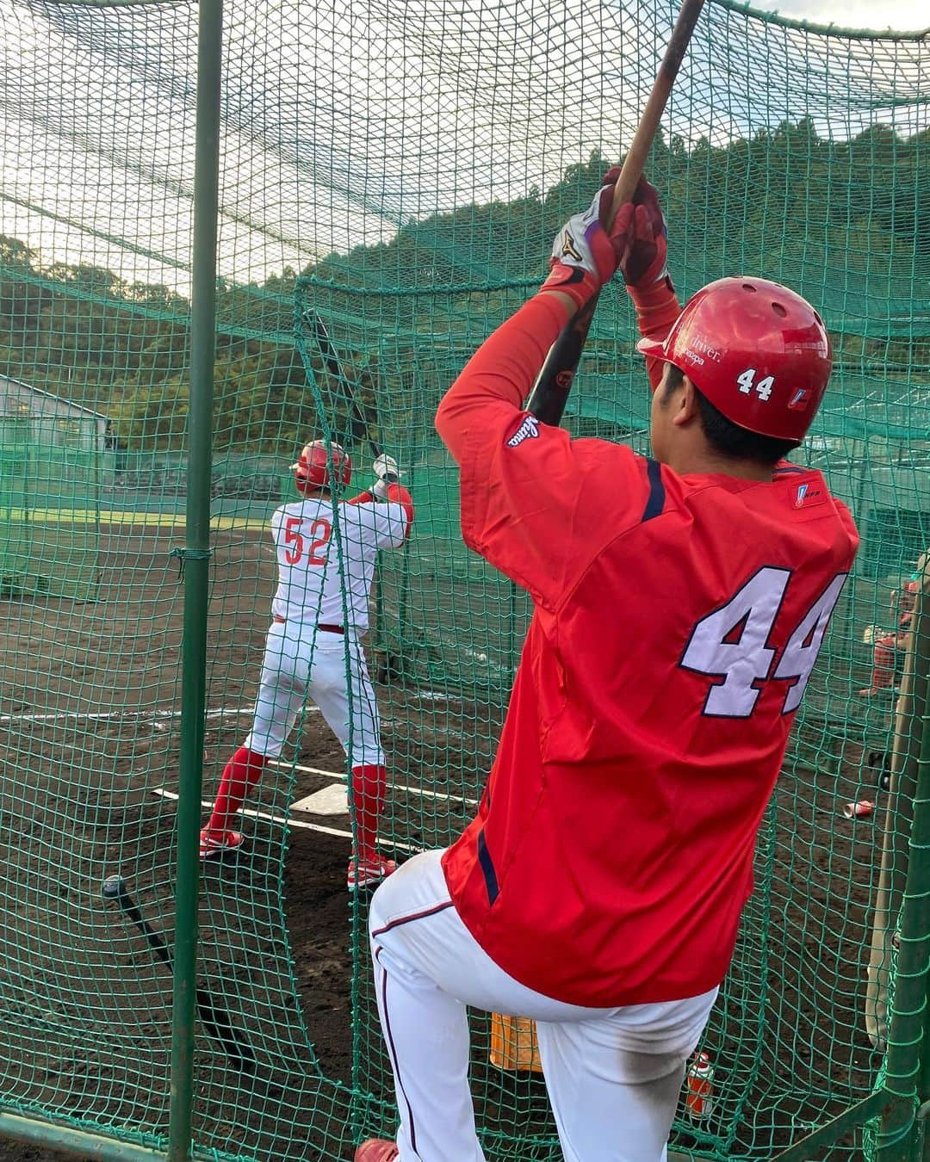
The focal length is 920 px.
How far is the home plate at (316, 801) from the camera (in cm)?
593.4
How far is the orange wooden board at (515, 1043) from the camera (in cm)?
313.5
